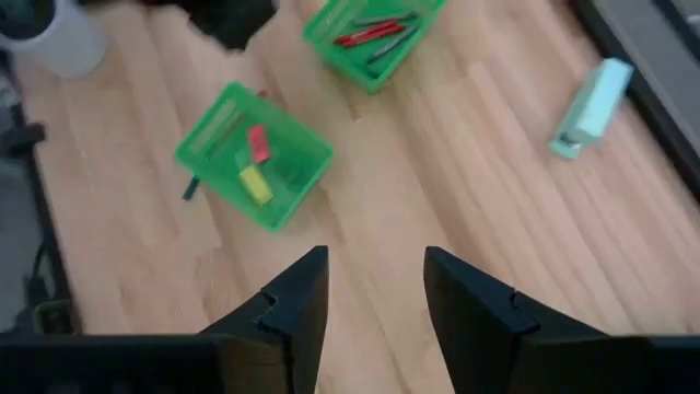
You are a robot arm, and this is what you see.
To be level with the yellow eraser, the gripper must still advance 0.320 meters.
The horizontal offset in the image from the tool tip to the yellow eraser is 0.123 meters left.
